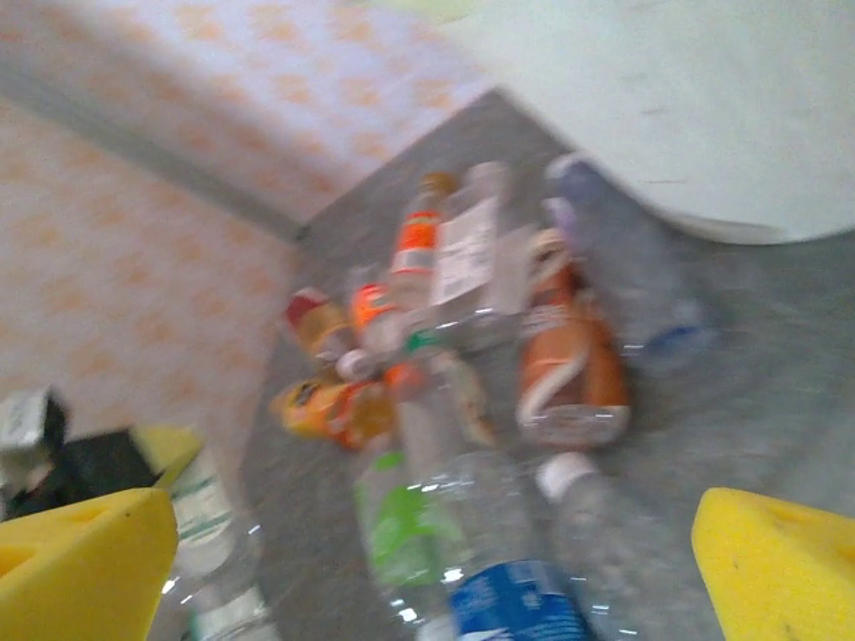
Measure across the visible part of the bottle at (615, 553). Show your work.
Physical size ~ 6.2 cm
Opposite edges: (566, 571), (673, 534)
Size in the image = sqrt((673 - 566)**2 + (571 - 534)**2) = 113 px
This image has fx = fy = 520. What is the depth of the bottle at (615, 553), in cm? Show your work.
Distance from the camera = focal length * physical size / size in the image = 520 * 6.2 / 113 = 28.5 cm
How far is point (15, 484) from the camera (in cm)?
30.5
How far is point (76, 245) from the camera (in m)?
0.75
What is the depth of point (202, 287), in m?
0.85
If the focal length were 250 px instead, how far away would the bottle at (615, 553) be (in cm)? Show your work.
Distance from the camera = focal length * physical size / size in the image = 250 * 6.2 / 113 = 13.7 cm
